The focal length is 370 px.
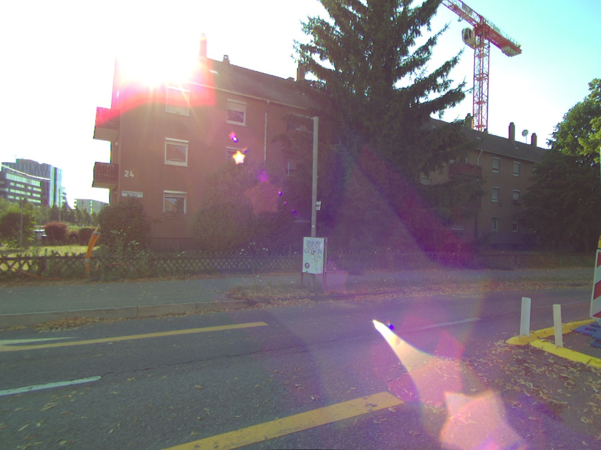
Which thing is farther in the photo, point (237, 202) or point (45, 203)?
point (45, 203)

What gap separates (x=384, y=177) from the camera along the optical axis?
633 inches

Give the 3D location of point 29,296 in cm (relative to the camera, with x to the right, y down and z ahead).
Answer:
(-508, 129, 704)

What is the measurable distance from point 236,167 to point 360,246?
7108mm

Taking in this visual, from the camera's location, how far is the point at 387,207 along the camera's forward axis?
52.6 feet

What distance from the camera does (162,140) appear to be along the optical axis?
20202 mm

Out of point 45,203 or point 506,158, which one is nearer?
point 45,203

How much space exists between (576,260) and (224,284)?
17808 millimetres

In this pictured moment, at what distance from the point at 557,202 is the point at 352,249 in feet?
78.0

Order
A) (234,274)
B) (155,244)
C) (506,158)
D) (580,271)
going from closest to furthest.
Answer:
(234,274), (580,271), (155,244), (506,158)

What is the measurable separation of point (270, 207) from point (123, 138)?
8.77 metres

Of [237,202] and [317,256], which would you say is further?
[237,202]

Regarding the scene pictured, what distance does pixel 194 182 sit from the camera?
21.1m

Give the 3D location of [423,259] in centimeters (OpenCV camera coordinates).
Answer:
(487, 131, 1448)

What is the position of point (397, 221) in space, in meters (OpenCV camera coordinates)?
(4.10, -0.14, 15.62)

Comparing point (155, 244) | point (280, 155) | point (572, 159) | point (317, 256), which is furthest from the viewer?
point (572, 159)

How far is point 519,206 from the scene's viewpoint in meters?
37.8

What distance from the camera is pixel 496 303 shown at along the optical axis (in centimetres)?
780

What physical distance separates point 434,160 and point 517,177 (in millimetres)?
26397

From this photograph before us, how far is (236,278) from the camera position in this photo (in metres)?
10.2

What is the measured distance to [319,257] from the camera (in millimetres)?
8580

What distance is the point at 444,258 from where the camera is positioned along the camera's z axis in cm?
1480

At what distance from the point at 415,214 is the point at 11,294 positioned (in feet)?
43.3
